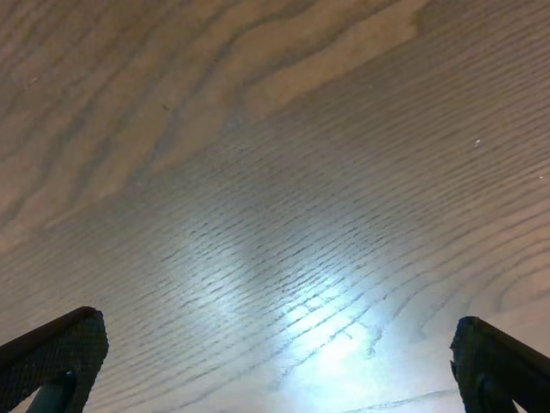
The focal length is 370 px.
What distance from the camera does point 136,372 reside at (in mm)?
274

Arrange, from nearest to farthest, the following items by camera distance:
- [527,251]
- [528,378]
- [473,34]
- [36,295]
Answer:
1. [528,378]
2. [473,34]
3. [527,251]
4. [36,295]

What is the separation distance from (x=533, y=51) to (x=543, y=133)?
0.144ft

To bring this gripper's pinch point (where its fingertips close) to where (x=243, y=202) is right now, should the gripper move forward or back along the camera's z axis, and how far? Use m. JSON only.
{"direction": "forward", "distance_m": 0.129}

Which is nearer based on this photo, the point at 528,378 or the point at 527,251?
the point at 528,378

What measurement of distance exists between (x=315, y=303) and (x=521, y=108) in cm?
16.3

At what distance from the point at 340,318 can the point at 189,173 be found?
135 millimetres

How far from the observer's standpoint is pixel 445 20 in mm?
184

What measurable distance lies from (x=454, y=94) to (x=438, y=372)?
18.5 cm

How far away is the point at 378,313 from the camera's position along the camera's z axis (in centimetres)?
24.3

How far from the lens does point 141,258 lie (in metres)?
0.241

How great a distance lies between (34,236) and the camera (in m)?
0.241

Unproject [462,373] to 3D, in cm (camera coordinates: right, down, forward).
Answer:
(4.6, 4.1, 9.1)

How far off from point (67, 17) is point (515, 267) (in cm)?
29.4

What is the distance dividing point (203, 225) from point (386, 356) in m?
0.153

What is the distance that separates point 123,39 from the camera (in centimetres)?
19.7

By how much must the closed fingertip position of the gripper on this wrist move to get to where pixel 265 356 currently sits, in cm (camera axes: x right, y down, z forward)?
(-0.7, 7.0, 16.6)

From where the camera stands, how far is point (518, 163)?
0.205 m

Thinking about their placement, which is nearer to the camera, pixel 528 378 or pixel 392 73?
pixel 528 378

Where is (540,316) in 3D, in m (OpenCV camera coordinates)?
(0.170, 0.070, 0.236)

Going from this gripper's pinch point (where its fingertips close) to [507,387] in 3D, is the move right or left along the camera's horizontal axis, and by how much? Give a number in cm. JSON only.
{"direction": "right", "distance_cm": 4.7}

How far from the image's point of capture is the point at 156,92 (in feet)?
0.675

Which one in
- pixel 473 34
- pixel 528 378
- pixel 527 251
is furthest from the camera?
pixel 527 251

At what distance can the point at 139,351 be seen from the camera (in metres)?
0.267

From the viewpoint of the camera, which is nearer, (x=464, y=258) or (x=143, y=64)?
(x=143, y=64)

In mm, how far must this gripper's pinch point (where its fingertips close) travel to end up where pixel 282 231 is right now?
135

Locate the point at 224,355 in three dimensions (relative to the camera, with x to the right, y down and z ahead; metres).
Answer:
(-0.036, 0.105, 0.263)
